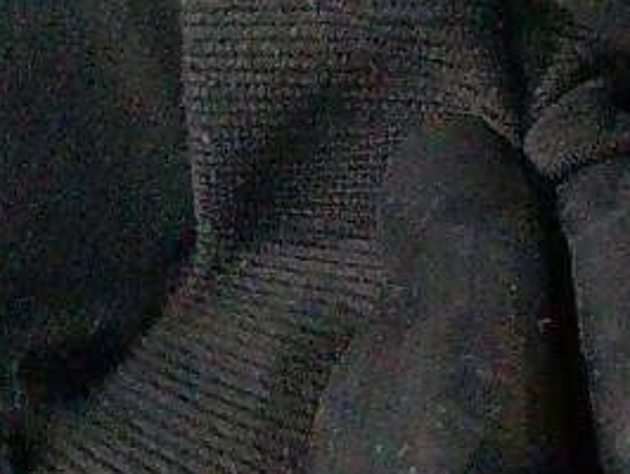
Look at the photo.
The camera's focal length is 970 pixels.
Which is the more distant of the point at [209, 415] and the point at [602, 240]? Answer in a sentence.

Between the point at [209, 415] and the point at [602, 240], the object deeper in the scene is the point at [209, 415].

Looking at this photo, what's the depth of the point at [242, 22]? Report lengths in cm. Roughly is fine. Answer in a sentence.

From where the picture was taken, the point at [242, 22] is about 11 cm away.

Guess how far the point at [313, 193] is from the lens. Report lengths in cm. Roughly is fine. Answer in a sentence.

The estimated depth of the point at [313, 193] from the camera is 11 cm.

